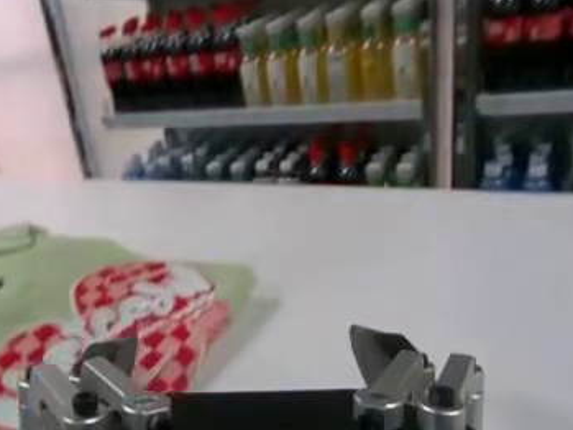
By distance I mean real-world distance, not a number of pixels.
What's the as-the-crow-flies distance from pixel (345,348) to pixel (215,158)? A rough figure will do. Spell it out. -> one hundred twenty-three centimetres
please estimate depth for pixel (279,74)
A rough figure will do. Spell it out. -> one hundred thirty centimetres
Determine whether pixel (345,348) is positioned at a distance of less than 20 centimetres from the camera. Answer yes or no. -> no
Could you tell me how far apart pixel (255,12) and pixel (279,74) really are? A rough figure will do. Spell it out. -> twenty-eight centimetres
